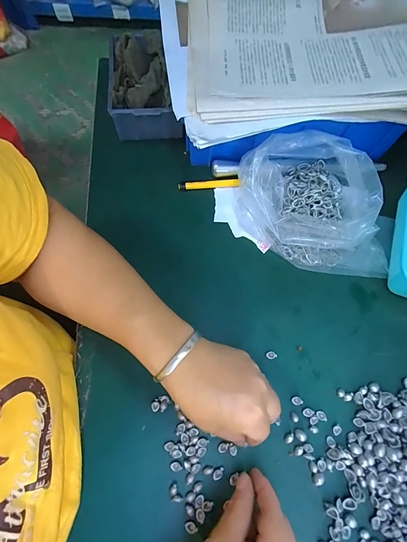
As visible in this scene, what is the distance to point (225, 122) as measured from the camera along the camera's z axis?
29.1cm

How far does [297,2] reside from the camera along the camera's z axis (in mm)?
337

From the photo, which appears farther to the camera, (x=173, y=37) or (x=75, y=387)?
(x=173, y=37)

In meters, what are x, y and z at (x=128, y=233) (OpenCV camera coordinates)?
(-0.093, -0.046, 0.359)

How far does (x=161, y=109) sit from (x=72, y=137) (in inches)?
50.98

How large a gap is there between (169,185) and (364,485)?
39.2 cm

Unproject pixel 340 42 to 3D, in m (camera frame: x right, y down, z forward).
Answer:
(0.152, -0.254, 0.320)

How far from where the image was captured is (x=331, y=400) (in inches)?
11.94

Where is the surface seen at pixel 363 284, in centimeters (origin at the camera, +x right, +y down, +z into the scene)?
(19.3, 1.6, 35.0)

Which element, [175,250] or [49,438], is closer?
[49,438]

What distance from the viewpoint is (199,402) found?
22.9cm

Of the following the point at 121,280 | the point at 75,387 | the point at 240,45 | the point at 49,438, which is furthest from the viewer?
the point at 240,45

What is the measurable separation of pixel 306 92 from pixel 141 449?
38.9 cm

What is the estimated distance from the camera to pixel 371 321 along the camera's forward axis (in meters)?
0.337

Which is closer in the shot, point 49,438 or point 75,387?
point 49,438

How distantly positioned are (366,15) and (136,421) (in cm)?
52.7

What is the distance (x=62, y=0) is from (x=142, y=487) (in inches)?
89.18

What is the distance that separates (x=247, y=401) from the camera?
226 mm

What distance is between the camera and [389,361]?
0.322 m

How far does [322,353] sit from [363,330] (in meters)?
0.058

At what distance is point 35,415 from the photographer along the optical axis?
0.192 metres

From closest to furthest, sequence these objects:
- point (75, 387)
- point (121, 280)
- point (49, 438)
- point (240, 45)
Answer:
point (49, 438) < point (121, 280) < point (75, 387) < point (240, 45)

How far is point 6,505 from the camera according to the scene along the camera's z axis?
0.589 ft
